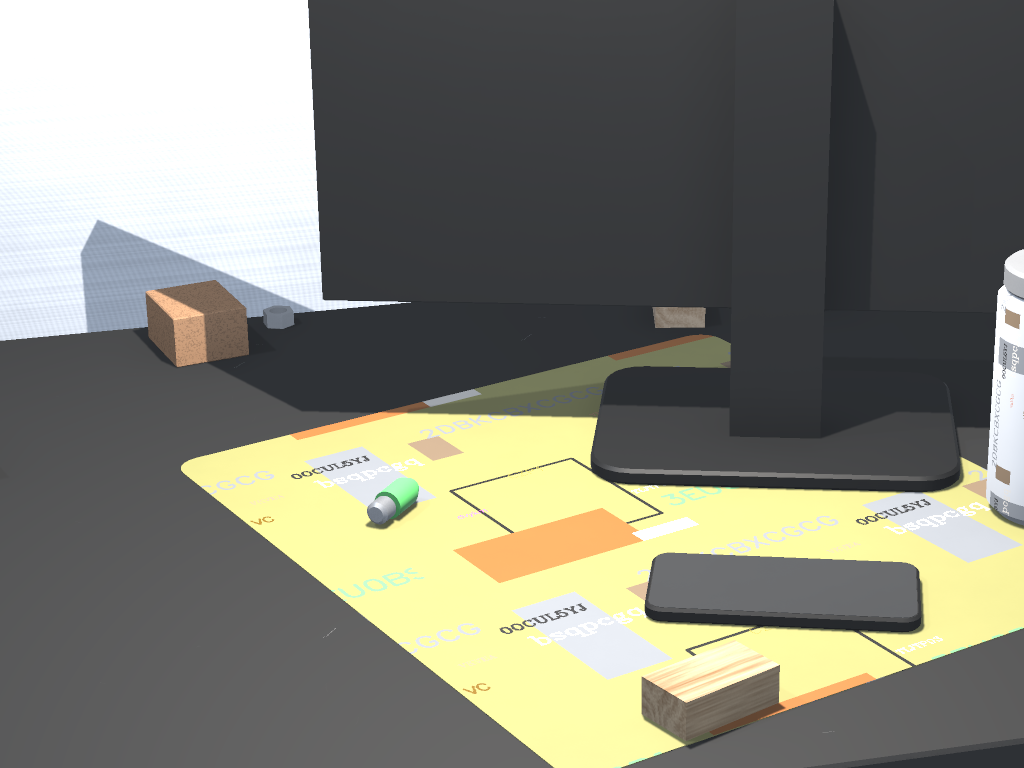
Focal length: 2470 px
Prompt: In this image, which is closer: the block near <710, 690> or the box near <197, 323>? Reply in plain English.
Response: Of the block near <710, 690> and the box near <197, 323>, the one in front from the camera's view is the block.

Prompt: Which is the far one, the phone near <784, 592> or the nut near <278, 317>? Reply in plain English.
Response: In terms of distance to the camera, between the phone near <784, 592> and the nut near <278, 317> the larger belongs to the nut.

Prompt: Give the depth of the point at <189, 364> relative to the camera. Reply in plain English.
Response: The depth of the point at <189, 364> is 1.66 metres.

